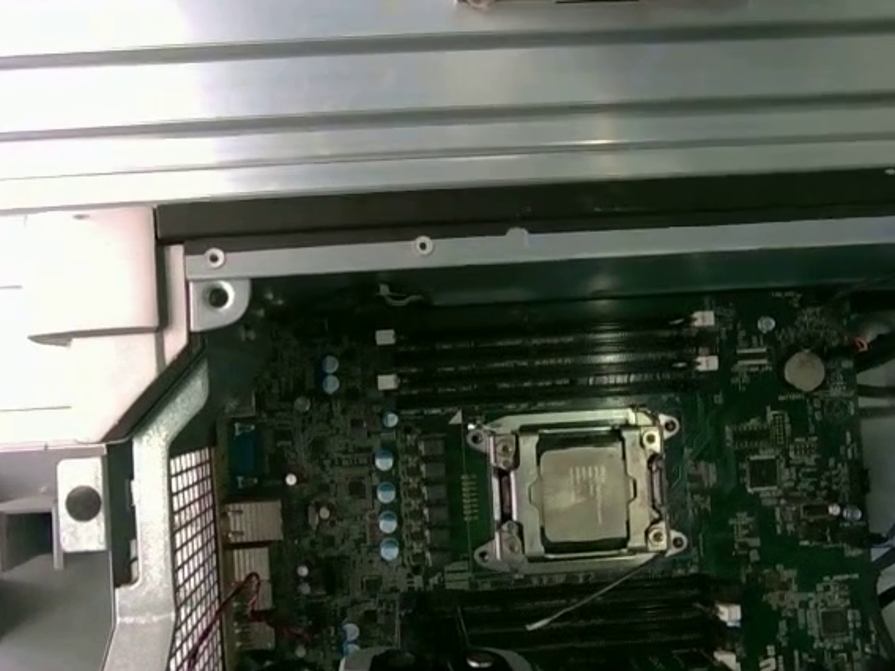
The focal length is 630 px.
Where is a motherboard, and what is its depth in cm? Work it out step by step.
Pixel: (604, 482)
Opposite edges: (222, 526), (863, 516)
Size in the image = sqrt((863 - 222)^2 + (526 - 516)^2) = 641 px
True size: about 30.3 cm
Distance from the camera = focal length * true size / size in the image = 630 * 30.3 / 641 = 29.8 cm
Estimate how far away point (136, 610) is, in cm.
15.8
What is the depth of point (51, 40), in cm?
31.8
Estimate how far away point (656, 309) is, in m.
0.30
